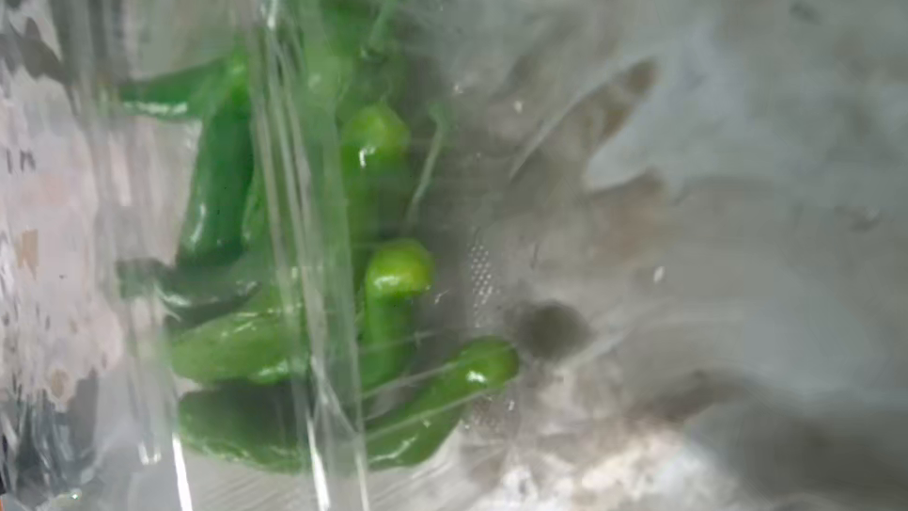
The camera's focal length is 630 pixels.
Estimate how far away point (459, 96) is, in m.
0.131
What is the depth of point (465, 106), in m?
0.130
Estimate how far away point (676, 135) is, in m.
0.100
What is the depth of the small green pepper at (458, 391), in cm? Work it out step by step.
Actual size ≈ 3.7 cm
Edges: (369, 464), (512, 347)
Size in pixels = √((512 − 369)² + (464 − 347)²) = 185 px
Depth = focal length × actual size ÷ size in pixels = 630 × 3.7 ÷ 185 = 12.6 cm
